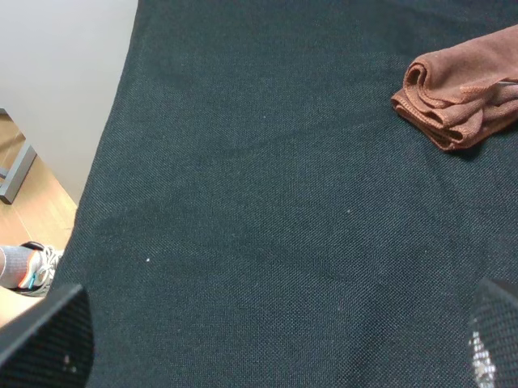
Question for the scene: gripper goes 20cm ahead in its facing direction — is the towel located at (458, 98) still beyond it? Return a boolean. true
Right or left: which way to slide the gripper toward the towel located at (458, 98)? Right, judging by the image.
